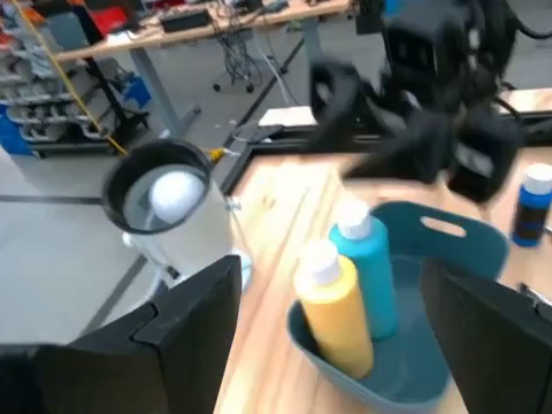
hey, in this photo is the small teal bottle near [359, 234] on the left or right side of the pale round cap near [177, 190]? right
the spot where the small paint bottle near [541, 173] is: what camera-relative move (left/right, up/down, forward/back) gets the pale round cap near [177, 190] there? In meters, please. right 0.37, up 0.02 and forward 0.01
